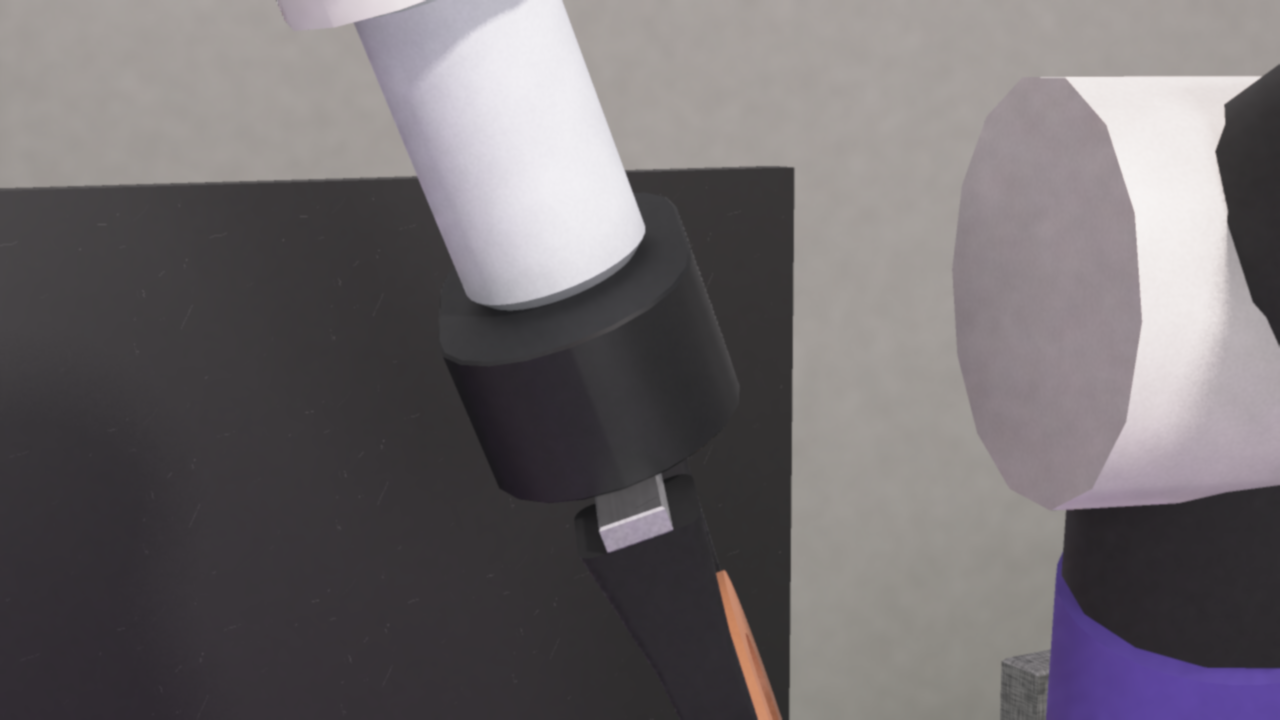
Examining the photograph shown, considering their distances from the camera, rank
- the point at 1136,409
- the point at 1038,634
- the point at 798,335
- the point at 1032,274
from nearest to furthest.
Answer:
the point at 1136,409 → the point at 1032,274 → the point at 798,335 → the point at 1038,634

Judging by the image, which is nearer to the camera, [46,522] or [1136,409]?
[1136,409]

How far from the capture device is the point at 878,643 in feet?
11.378

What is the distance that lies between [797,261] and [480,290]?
2.931 metres

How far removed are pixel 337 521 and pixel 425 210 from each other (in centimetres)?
14.3

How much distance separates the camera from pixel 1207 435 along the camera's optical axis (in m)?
0.325

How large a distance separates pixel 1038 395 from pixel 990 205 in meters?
0.043

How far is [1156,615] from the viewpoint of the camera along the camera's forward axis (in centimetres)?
36.8

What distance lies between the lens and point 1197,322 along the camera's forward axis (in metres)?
0.313

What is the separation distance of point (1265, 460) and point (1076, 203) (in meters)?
0.058

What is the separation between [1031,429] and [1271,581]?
2.19 inches

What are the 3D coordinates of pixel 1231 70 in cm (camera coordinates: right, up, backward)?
(115.4, 56.5, -357.1)

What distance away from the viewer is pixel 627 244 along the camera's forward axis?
38.7cm

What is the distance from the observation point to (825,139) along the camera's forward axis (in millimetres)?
3283

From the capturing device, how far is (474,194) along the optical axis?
37.4 centimetres

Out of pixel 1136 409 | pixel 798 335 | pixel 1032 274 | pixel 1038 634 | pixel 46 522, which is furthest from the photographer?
pixel 1038 634

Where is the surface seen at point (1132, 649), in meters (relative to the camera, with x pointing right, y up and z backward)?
(0.101, -0.060, -0.376)

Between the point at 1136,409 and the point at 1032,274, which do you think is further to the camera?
the point at 1032,274

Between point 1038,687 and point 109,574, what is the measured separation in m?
1.304

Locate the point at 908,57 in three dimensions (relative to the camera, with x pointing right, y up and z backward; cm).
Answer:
(48.7, 54.9, -331.9)

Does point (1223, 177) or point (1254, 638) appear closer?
point (1223, 177)

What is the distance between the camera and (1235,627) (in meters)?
0.362

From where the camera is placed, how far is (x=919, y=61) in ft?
10.918
